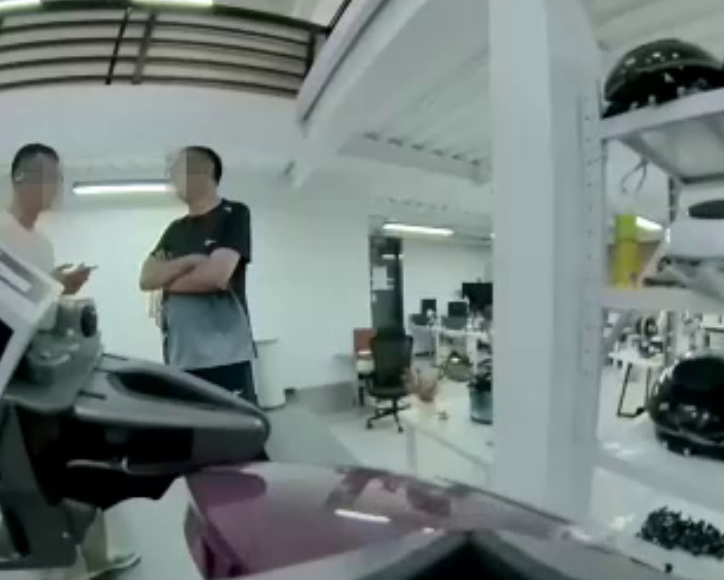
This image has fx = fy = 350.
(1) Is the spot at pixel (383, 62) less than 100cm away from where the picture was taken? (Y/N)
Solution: N
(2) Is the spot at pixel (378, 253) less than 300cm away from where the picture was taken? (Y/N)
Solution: N
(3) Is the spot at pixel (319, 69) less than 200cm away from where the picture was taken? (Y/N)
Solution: N
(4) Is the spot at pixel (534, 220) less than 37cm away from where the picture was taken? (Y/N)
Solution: N
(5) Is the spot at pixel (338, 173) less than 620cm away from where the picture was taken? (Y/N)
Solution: Y
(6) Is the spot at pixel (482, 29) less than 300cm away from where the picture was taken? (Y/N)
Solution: Y
